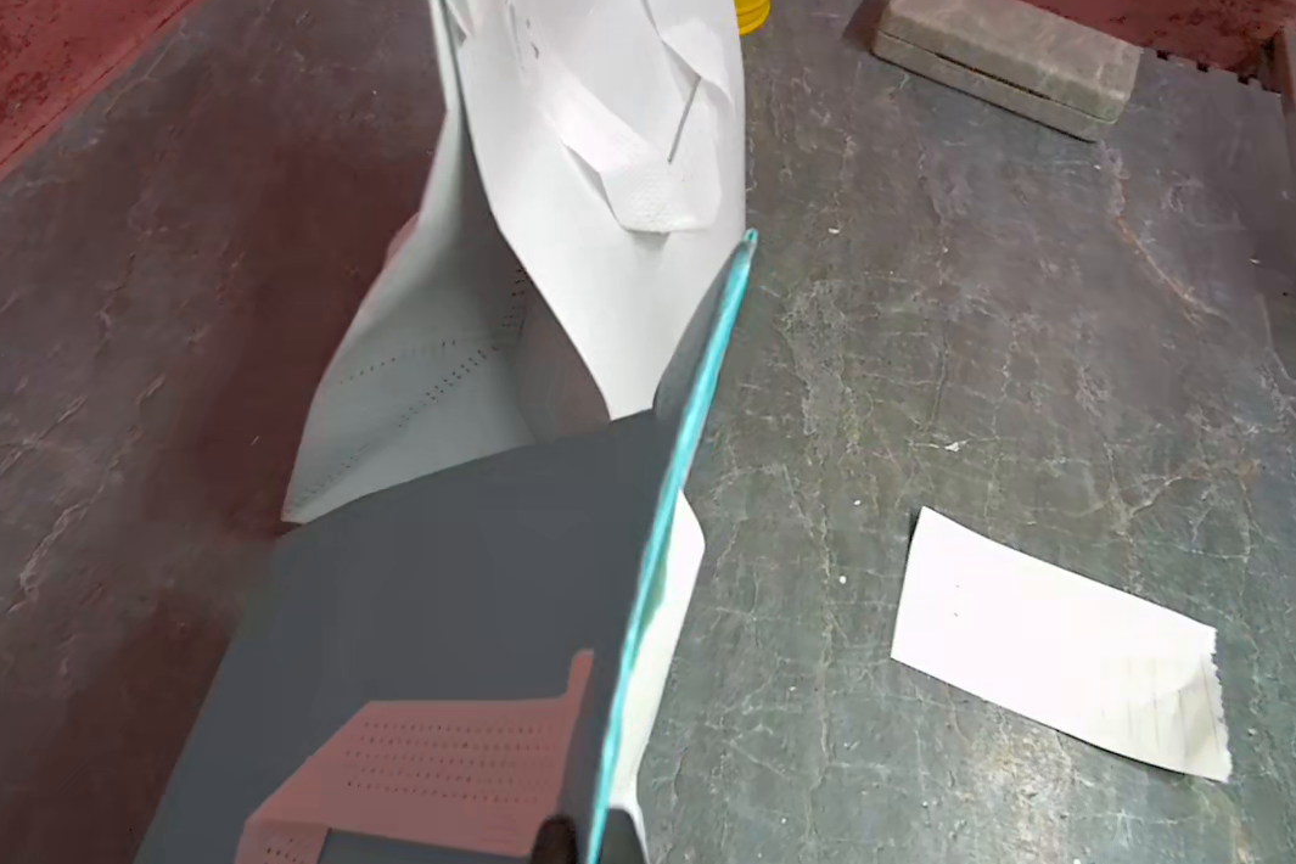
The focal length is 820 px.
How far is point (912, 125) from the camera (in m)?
0.536
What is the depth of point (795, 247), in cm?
47.2
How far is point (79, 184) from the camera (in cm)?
45.4
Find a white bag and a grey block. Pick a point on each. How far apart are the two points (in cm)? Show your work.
White bag: pixel (566, 45), depth ≈ 25.1 cm
Grey block: pixel (1004, 51), depth ≈ 53.3 cm
Offset in the image plane ≈ 29.8 cm
Depth offset = 53.3 - 25.1 = 28.2 cm
Distance = sqrt(offset in the image plane^2 + depth offset^2) = sqrt(29.8^2 + 28.2^2) = 41.0 cm
